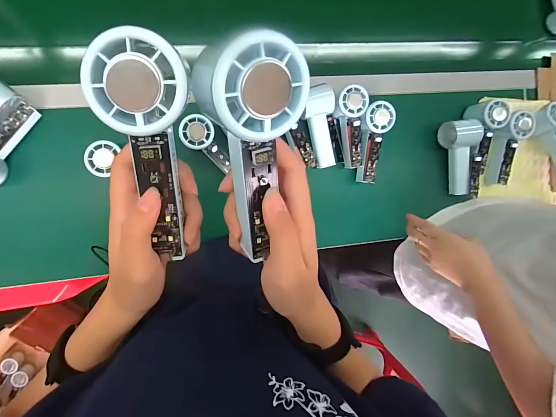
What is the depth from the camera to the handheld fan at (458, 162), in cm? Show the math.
Edges: (460, 119), (460, 195)
True span across the view ≈ 14.7 cm
Apparent span = 195 - 119 = 76 px
Focal length ≈ 310 px
Distance from the camera = focal length · true span / apparent span = 310 · 14.7 / 76 = 60.0 cm
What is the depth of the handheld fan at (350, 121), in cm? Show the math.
Edges: (356, 84), (344, 167)
True span across the view ≈ 15.4 cm
Apparent span = √((356 - 344)² + (167 - 84)²) = 84 px
Distance from the camera = focal length · true span / apparent span = 310 · 15.4 / 84 = 56.8 cm
